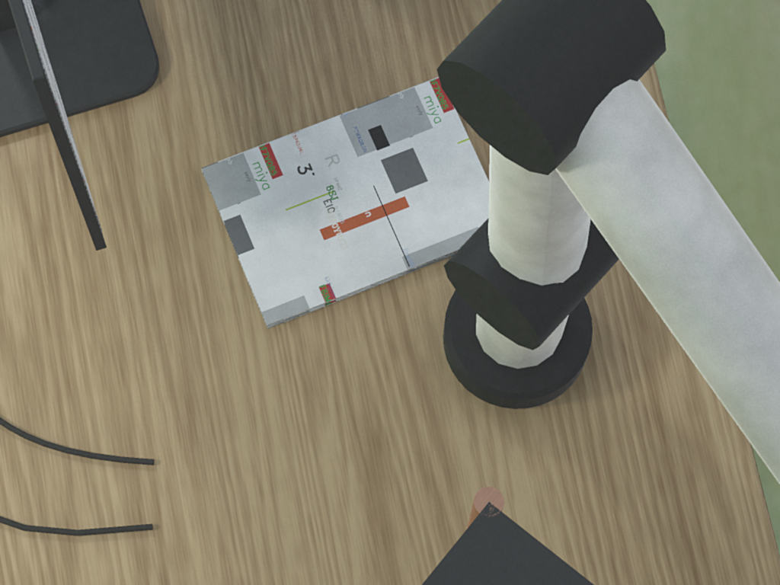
how far away is the point at (87, 145) from the camera in this shot
A: 1.67 m
B: 3.48 m
C: 0.38 m
D: 0.80 m

A

Tell me: the point at (645, 218) or the point at (7, 82), which is nearer the camera?
A: the point at (645, 218)
B: the point at (7, 82)

A

Not the pixel distance, the real one: how far is the book at (351, 201) from the point at (400, 29)?
A: 0.29 m
B: 0.15 m

B

What is the distance between the camera and the book at (351, 201)?
A: 0.37 m
B: 0.78 m
C: 1.64 m

C

Quick one: depth of the point at (400, 29)?
A: 0.95 m
B: 1.70 m

B

What is the true 3D distance from the point at (375, 226) to the point at (431, 246)?
A: 0.01 m
B: 0.02 m
C: 0.03 m
D: 0.05 m

D

Distance, the point at (7, 82) to the point at (87, 145)?
A: 0.82 m
B: 0.17 m
C: 0.08 m
D: 0.38 m

C

